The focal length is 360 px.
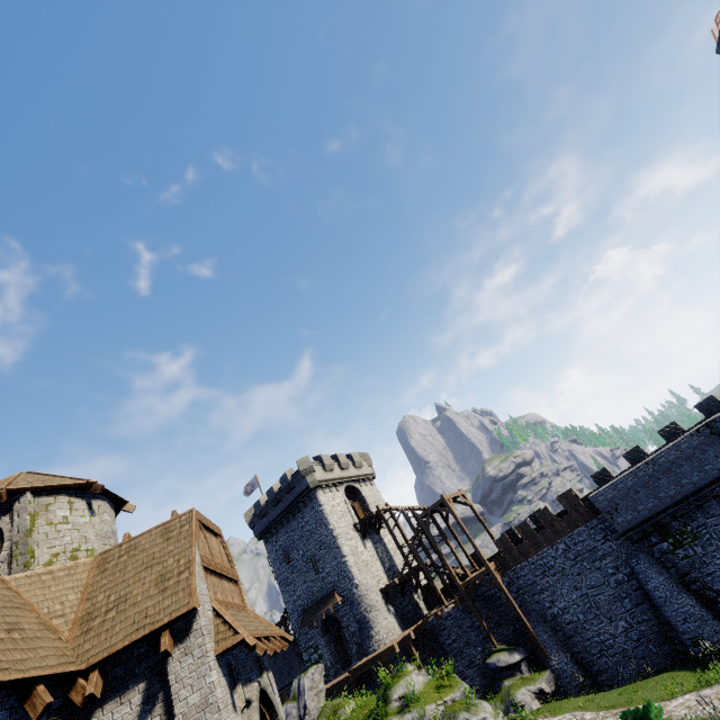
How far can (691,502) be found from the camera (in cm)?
2152

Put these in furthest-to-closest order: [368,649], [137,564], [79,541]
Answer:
1. [368,649]
2. [79,541]
3. [137,564]

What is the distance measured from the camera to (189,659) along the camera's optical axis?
8.45m

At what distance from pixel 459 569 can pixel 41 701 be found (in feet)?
110

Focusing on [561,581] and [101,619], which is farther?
[561,581]

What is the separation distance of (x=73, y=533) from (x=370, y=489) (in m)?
32.8

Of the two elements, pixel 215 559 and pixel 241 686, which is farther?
pixel 215 559

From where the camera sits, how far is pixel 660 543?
73.3ft

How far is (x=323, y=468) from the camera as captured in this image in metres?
37.7

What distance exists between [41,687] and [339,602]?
28.2 meters

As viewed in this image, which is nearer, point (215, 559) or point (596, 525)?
point (215, 559)

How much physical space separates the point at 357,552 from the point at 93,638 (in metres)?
27.4

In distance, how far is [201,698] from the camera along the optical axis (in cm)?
805

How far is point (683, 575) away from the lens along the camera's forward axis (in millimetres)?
21516

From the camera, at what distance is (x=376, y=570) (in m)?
33.2

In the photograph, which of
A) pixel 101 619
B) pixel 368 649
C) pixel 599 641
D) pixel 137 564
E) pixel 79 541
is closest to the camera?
pixel 101 619

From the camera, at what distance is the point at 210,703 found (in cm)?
801

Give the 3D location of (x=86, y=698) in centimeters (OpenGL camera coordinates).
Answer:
(-589, -727, -774)

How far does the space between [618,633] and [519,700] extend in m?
7.54

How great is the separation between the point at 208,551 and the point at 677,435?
30.6 meters

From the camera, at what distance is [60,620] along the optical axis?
915cm

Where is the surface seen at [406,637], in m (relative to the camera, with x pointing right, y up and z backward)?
(3.48, -20.67, -26.83)

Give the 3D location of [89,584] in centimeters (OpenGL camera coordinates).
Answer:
(-769, -638, -1023)
